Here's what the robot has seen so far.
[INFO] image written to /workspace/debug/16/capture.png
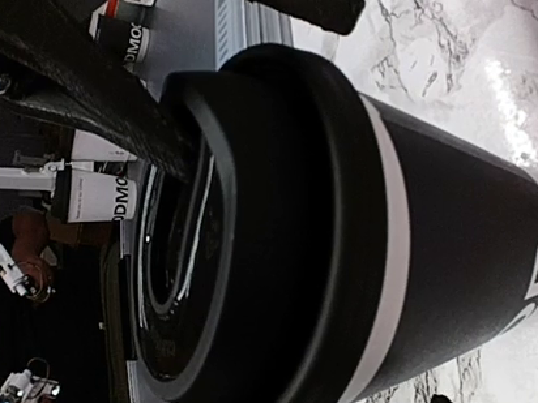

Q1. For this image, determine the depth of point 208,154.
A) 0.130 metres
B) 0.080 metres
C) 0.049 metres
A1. B

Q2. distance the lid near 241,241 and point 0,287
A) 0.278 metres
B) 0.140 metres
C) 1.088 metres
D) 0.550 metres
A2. C

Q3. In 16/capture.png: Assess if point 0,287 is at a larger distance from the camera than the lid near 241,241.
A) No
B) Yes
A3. B

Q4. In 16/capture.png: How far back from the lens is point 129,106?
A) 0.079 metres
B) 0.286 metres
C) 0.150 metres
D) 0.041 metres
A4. A

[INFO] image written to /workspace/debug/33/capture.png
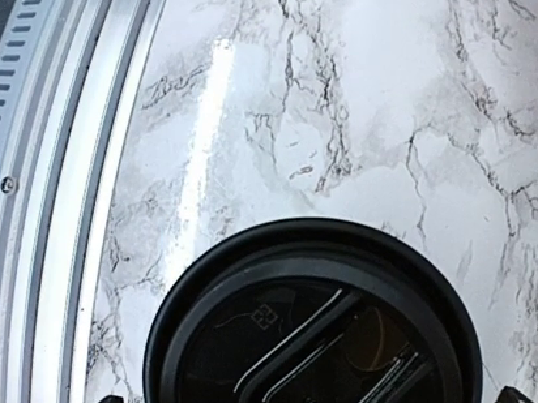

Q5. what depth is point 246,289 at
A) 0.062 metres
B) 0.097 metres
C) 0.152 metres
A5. B

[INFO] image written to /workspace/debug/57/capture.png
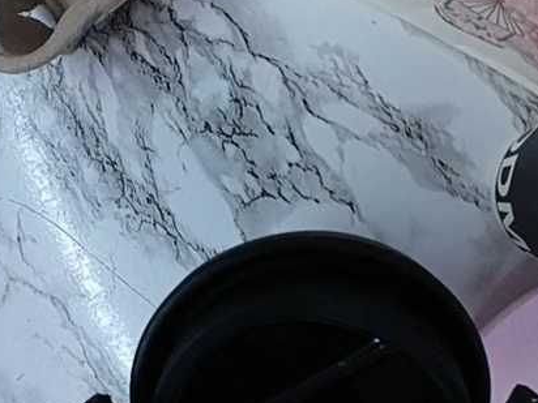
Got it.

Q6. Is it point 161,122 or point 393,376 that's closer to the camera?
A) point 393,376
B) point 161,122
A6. A

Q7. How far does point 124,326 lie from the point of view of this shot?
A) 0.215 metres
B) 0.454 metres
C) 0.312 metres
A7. A

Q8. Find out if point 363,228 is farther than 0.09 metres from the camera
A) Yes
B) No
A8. A

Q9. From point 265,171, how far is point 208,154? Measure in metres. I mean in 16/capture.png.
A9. 0.015 metres

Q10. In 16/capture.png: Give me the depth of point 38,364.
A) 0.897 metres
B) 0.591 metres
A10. A

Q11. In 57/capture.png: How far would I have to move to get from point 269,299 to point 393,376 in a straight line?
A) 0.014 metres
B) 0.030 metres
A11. B

